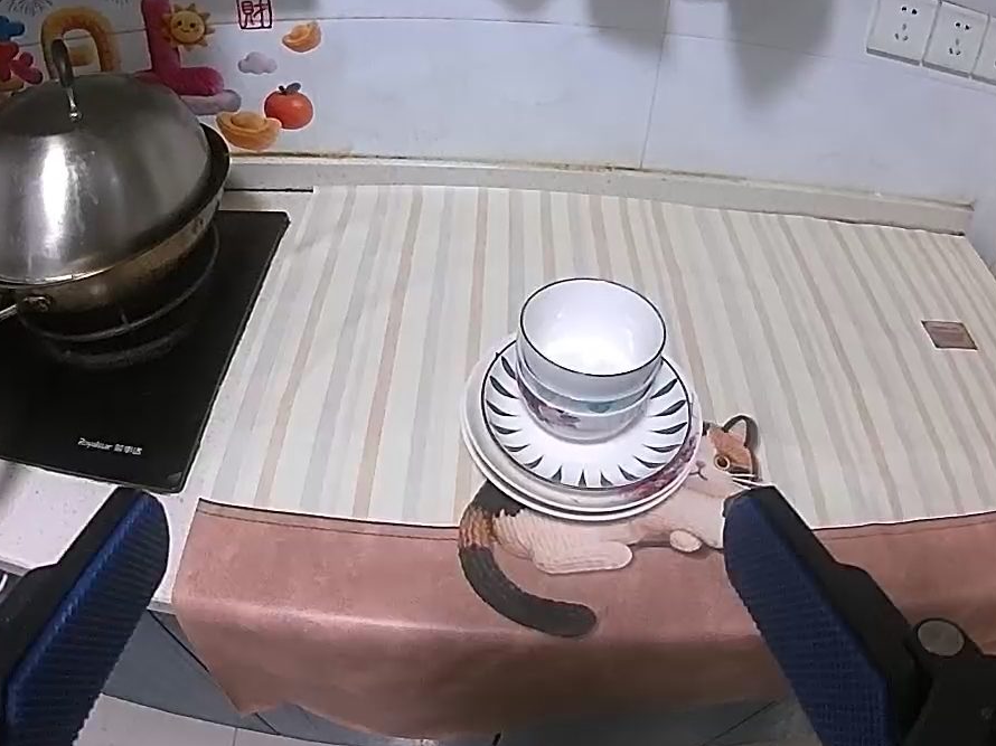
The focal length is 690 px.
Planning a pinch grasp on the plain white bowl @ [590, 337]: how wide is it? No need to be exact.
I'd estimate 0.11 m.
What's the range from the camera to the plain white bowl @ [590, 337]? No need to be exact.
Estimated at 0.55 m.
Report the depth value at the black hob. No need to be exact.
0.58 m.
